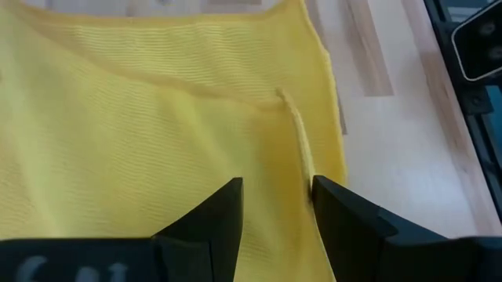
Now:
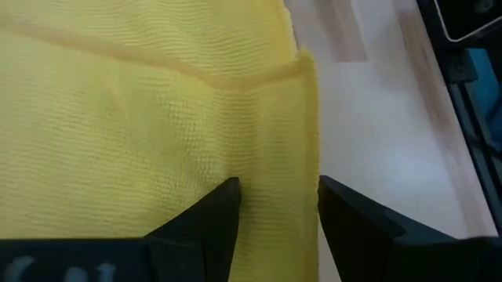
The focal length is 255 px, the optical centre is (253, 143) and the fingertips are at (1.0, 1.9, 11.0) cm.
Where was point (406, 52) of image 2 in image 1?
[428, 88]
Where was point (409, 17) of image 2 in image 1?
[431, 59]
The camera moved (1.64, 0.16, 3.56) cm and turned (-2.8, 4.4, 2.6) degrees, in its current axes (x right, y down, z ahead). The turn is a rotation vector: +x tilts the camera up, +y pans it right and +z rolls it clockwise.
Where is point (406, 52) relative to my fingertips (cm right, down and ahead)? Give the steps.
Match in image 1: (428, 88)
Lens distortion: small
Without the rotation = (428, 88) rotated by (2.8, -4.4, -2.6) degrees = (400, 71)
Disparity in y = 71 − 52 = 19 px
Pixels from centre = 71 − 143 = -72 px
Depth = (focal length × move down − pixels from centre × move ahead) ÷ disparity = (255 × 0.16 − (-72) × 3.56) ÷ 19 = (40.8 − (-256.32)) ÷ 19 = 297.12 ÷ 19 = 15.6 cm
Right of the camera = (x − centre x) × depth ÷ focal length = (406 − 253) × 15.6 ÷ 255 = 9.4 cm
Down from the camera = (y − centre y) × depth ÷ focal length = (52 − 143) × 15.6 ÷ 255 = -5.6 cm
Offset = (right, down, depth) − fingertips = (9.4, -5.6, 15.6) − (1.0, 1.9, 11.0) = (8.4, -7.5, 4.6) cm
If I closed now, would that point be between the fingertips? no
